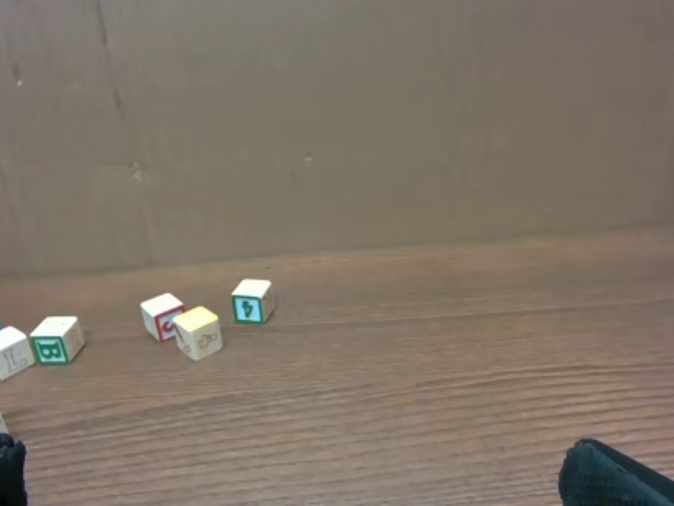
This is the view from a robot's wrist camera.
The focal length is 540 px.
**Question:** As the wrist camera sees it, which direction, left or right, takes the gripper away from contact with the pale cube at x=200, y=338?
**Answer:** right

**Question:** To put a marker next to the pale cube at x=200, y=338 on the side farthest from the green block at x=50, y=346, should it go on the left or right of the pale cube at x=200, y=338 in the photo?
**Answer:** right

